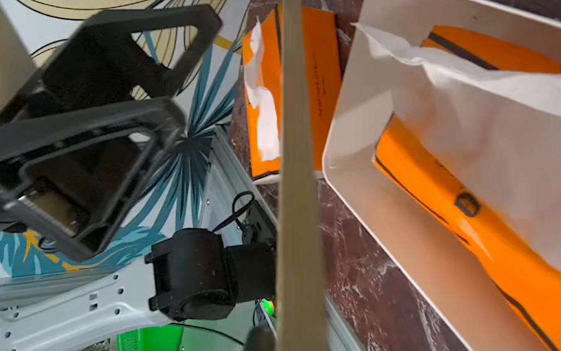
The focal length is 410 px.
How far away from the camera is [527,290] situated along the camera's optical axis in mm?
177

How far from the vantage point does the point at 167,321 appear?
47.7cm

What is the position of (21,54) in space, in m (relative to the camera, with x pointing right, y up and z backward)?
(-0.130, 0.058, -0.207)

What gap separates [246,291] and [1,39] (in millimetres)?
371

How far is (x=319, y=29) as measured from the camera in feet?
1.331

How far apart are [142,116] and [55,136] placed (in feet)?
0.112

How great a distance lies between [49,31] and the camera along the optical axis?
23.03 inches

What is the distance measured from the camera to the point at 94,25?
0.234m

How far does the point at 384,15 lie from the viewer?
0.239 meters

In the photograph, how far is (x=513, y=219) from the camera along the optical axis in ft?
0.567

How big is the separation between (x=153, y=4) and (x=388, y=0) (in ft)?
1.622

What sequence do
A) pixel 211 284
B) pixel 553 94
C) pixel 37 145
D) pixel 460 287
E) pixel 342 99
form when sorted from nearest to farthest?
pixel 553 94
pixel 37 145
pixel 460 287
pixel 342 99
pixel 211 284

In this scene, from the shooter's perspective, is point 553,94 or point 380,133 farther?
point 380,133

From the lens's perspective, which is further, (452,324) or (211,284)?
(211,284)

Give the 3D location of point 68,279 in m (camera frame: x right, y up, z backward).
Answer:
(-0.381, -0.167, -0.793)

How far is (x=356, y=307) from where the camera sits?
1.376ft

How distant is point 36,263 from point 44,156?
2.264 ft

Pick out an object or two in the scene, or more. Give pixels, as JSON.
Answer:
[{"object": "lid", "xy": [296, 165]}]
